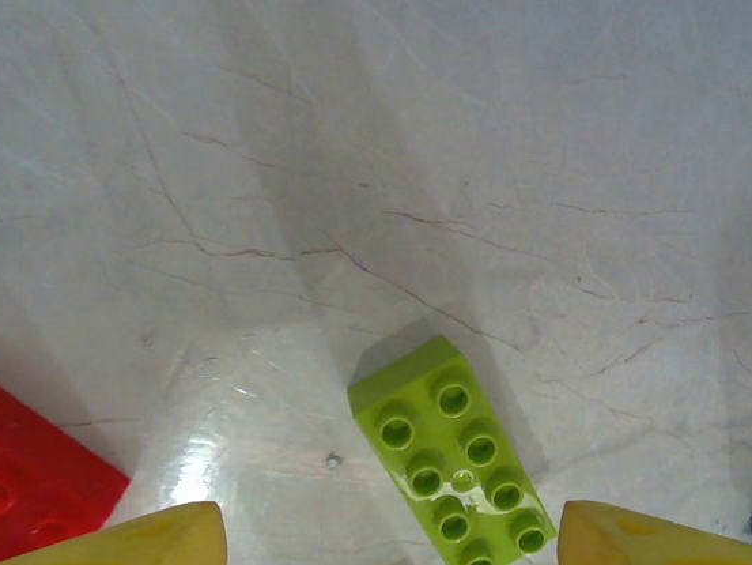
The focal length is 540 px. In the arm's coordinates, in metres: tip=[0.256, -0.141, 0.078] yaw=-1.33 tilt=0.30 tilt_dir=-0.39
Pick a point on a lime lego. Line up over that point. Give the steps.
Lime lego: at (454, 460)
Going straight down, the gripper lands at: (358, 435)
Gap right in the image ≈ 0.026 m
Gap up in the image ≈ -0.009 m
Image right, in the arm's axes = (cos(yaw), sin(yaw)) = (cos(-1.33), sin(-1.33)) = (0.238, -0.971)
Image up, in the arm's axes = (-sin(yaw), cos(yaw)) = (0.971, 0.238)
Move = gap right × image right + gap up × image up = 0.026 × (0.238, -0.971) + (-0.009) × (0.971, 0.238) = (-0.003, -0.027) m
Target = tip + move = (0.256, -0.141) + (-0.003, -0.027) = (0.253, -0.168) m
Length of the move = √((-0.003)² + (-0.027)²) = 0.027 m
Lined up already (within 0.02 m)? 0.027 ≥ 0.02, so no
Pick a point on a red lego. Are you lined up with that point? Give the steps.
Red lego: at (19, 478)
Going straight down, the gripper lands at: (358, 435)
Gap right in the image ≈ -0.079 m
Gap up in the image ≈ -0.005 m
Image right, in the arm's axes = (cos(yaw), sin(yaw)) = (cos(-1.33), sin(-1.33)) = (0.238, -0.971)
Image up, in the arm's axes = (-sin(yaw), cos(yaw)) = (0.971, 0.238)
Move = gap right × image right + gap up × image up = -0.079 × (0.238, -0.971) + (-0.005) × (0.971, 0.238) = (-0.024, 0.076) m
Target = tip + move = (0.256, -0.141) + (-0.024, 0.076) = (0.232, -0.065) m
Length of the move = √((-0.024)² + 0.076²) = 0.080 m
Lined up (within 0.02 m)? 0.080 ≥ 0.02, so no
